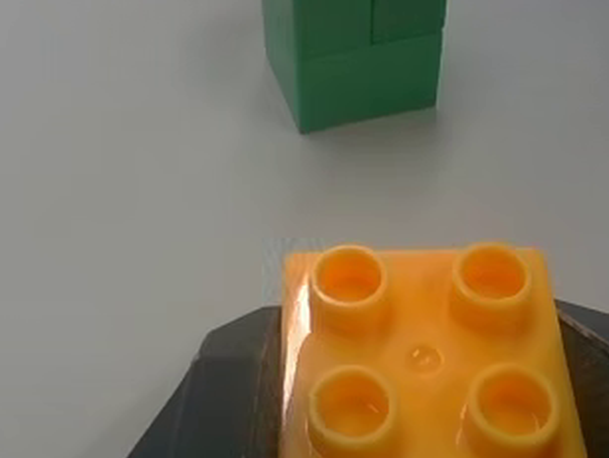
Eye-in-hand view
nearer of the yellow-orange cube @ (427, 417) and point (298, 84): The yellow-orange cube @ (427, 417).
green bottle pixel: Green bottle not found.
